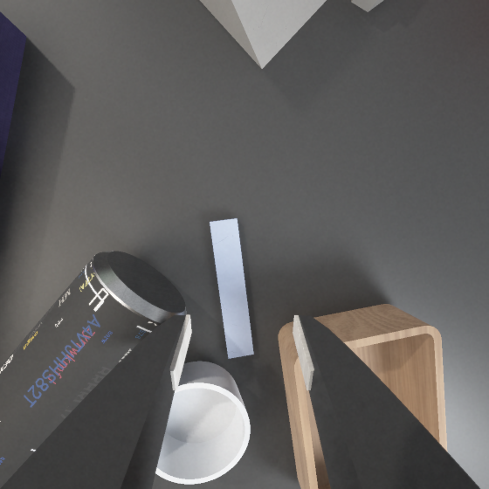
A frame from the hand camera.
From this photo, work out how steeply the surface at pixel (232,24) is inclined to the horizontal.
around 90°
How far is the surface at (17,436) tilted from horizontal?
around 2°
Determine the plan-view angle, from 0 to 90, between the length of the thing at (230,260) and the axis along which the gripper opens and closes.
around 83°
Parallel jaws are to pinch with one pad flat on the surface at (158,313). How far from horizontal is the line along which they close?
around 36°
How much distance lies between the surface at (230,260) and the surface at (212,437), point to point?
around 11.2 centimeters
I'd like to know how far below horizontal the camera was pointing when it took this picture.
around 80°
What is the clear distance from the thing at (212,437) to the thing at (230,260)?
around 0.8 centimeters
